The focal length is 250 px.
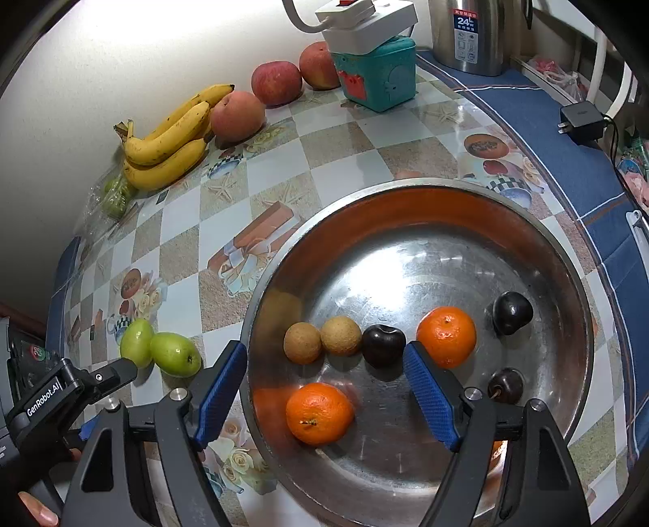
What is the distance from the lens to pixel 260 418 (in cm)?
13.3

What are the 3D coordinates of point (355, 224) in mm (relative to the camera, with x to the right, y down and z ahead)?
(22, -38, 170)

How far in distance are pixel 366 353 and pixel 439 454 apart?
89 millimetres

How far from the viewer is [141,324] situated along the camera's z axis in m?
0.194

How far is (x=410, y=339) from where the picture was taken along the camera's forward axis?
0.504 ft

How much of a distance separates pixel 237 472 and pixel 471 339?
19.7 cm

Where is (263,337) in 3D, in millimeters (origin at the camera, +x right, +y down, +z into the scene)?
(-38, 38, 155)

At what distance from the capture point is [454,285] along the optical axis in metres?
0.156

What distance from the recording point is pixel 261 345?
0.502 ft

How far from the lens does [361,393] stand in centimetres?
15.0

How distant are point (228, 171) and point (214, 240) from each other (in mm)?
94

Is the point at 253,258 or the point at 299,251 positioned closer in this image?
the point at 299,251

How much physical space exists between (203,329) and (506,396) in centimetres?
23.5

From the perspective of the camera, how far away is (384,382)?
0.149 meters

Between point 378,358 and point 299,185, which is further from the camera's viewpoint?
point 299,185

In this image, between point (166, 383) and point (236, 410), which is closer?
point (236, 410)

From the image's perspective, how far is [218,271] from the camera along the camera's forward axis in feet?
0.704
